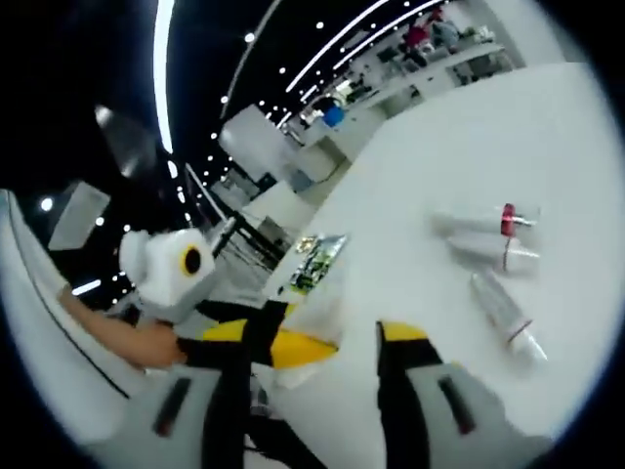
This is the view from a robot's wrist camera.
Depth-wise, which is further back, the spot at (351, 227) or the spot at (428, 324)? spot at (351, 227)
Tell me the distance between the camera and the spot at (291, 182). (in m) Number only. 4.54
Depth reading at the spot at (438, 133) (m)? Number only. 0.44
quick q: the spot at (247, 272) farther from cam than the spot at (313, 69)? No
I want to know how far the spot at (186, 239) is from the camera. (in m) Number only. 0.15
